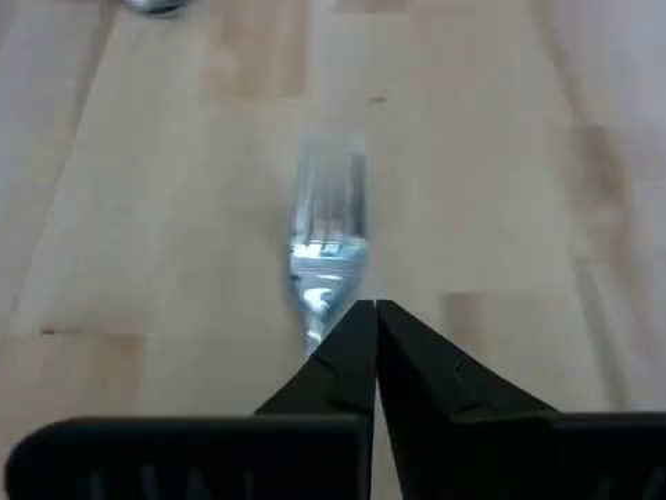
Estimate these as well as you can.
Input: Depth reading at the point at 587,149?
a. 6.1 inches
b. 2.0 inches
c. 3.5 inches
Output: a. 6.1 inches
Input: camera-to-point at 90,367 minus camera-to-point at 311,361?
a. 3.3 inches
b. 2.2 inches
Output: b. 2.2 inches
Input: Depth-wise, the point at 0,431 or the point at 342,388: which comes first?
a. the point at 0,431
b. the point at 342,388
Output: b. the point at 342,388
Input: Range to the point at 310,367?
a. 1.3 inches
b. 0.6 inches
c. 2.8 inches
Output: c. 2.8 inches
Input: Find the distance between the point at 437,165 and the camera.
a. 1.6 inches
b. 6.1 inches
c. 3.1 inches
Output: b. 6.1 inches
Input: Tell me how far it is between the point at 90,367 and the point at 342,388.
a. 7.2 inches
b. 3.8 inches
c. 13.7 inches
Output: b. 3.8 inches
